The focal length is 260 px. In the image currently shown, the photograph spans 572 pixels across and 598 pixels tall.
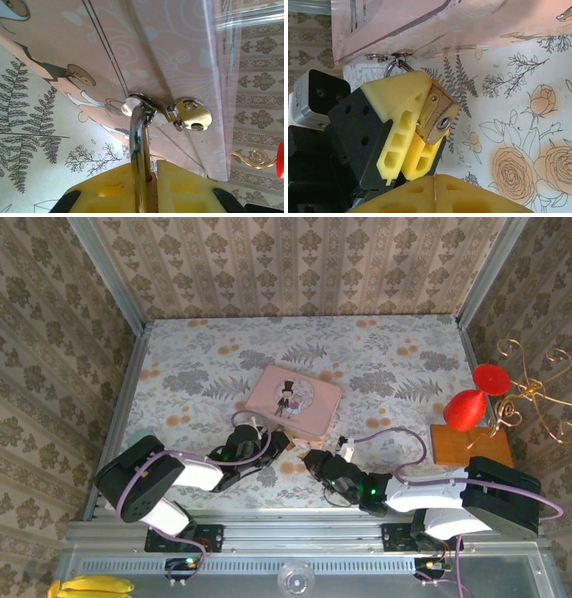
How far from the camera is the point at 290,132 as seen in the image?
6.28 inches

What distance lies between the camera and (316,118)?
196 millimetres

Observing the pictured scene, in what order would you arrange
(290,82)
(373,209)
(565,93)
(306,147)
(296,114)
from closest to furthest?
1. (373,209)
2. (565,93)
3. (306,147)
4. (296,114)
5. (290,82)

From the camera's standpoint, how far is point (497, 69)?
178mm

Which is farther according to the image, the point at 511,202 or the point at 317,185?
the point at 317,185

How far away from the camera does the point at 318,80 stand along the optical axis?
20.3cm

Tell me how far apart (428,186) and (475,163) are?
132 mm

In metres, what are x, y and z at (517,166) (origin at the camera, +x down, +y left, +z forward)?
(0.039, -0.057, 0.169)

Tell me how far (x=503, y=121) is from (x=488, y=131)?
0.058 ft

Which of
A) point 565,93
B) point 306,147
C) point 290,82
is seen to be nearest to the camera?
point 565,93

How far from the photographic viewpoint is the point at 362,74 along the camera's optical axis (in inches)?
19.51

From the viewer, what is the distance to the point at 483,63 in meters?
0.190

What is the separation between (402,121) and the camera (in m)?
0.146

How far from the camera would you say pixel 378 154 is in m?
0.137

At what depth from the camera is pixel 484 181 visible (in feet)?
0.654

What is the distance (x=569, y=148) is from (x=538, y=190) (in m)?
0.036

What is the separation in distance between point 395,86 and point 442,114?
0.032 m

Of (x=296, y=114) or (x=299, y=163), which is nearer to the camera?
(x=299, y=163)

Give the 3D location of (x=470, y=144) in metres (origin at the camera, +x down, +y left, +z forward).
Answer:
(0.030, -0.033, 0.211)

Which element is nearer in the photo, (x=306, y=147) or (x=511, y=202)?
(x=511, y=202)

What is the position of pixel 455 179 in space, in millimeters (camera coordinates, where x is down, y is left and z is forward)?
(25, -9, 88)

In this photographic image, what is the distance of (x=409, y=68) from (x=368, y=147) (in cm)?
6.7
